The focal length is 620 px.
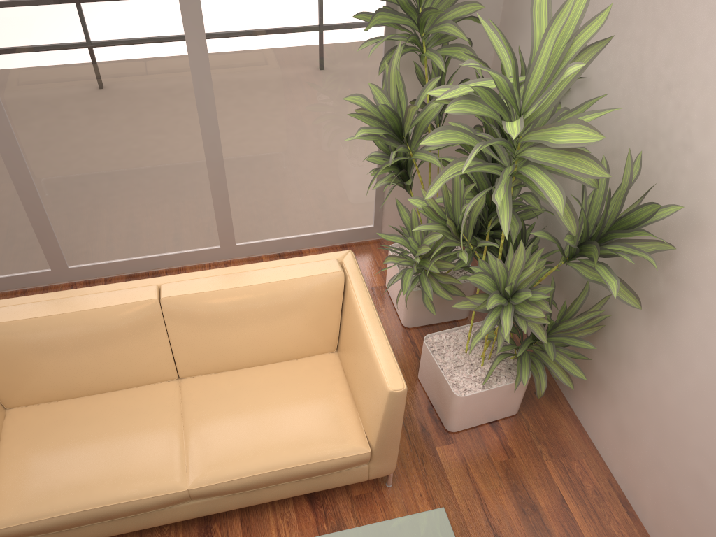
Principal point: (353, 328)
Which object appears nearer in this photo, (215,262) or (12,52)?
(12,52)

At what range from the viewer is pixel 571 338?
9.03ft

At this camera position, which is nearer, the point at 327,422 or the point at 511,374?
the point at 327,422

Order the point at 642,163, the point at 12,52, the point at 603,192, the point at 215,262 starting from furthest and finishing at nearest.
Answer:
1. the point at 215,262
2. the point at 12,52
3. the point at 642,163
4. the point at 603,192

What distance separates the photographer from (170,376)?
2833 millimetres

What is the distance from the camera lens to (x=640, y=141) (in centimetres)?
243

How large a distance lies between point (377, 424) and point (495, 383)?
0.79 meters

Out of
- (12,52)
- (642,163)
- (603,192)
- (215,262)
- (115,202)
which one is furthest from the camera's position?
(215,262)

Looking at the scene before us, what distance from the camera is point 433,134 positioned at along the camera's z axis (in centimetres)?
206

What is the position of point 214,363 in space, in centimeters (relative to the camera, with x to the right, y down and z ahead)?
(-64, 16, 283)

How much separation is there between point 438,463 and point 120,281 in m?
2.28

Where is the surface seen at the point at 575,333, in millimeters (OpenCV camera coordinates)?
(1014, 22, 2825)

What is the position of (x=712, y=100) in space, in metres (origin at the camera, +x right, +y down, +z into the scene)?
(1.20, -0.76, 2.06)

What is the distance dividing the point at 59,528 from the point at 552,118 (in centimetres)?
238

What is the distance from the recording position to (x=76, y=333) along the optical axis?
8.37ft

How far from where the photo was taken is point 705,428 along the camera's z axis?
235 centimetres

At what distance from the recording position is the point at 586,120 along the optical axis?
188cm

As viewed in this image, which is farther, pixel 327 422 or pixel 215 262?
pixel 215 262

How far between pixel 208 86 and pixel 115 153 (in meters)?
0.63

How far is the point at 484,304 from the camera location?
242cm

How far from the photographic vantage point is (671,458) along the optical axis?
257 centimetres

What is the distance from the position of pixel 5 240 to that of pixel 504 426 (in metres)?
2.98

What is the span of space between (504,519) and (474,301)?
1.07 m
